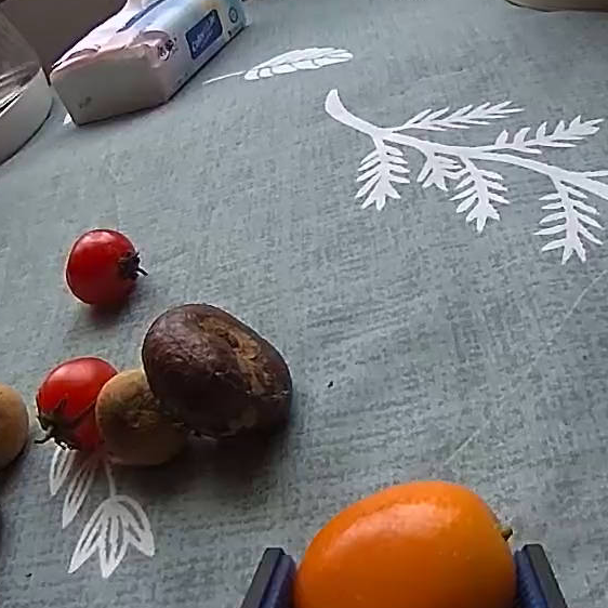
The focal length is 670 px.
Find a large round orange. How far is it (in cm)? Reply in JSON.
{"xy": [406, 586], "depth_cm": 10.4}
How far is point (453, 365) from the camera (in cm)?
17.2
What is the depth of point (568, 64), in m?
0.270
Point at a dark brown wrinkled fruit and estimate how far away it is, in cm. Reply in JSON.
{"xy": [213, 371], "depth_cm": 15.2}
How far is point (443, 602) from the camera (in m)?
0.104
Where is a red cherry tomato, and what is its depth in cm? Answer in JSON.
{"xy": [69, 391], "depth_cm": 17.4}
